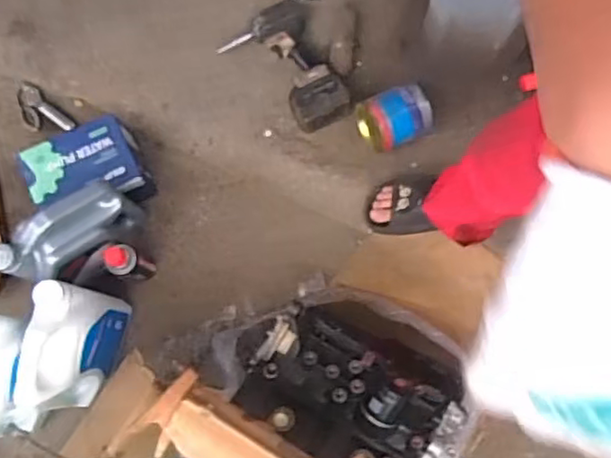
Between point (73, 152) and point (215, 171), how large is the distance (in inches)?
11.26

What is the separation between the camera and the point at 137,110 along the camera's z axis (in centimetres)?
143.1

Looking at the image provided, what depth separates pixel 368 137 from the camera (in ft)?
4.250

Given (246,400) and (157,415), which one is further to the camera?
(246,400)

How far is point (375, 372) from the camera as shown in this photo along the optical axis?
1057mm

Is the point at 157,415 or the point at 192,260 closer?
the point at 157,415

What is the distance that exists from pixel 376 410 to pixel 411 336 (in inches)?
9.51

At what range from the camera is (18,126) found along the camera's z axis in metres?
1.453

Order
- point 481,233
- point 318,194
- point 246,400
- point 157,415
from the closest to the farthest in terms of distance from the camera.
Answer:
point 157,415, point 246,400, point 481,233, point 318,194

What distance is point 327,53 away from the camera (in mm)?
1373

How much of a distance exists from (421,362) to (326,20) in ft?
2.496

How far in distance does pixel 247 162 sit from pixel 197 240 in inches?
7.90

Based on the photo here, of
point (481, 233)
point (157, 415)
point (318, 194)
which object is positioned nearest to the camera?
point (157, 415)

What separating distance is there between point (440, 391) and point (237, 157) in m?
0.661

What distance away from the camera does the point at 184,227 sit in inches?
53.96

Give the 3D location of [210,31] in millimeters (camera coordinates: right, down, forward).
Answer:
(-208, -436, 1428)

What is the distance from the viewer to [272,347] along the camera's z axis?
1075mm

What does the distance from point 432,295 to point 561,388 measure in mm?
1131

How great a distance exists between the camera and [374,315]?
1236 millimetres

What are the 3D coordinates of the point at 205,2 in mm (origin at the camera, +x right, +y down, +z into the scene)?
(-221, -503, 1434)

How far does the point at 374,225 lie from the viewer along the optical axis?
1300mm

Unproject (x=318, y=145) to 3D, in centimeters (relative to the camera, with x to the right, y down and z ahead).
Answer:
(2.9, -18.0, 135.9)

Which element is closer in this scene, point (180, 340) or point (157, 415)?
point (157, 415)
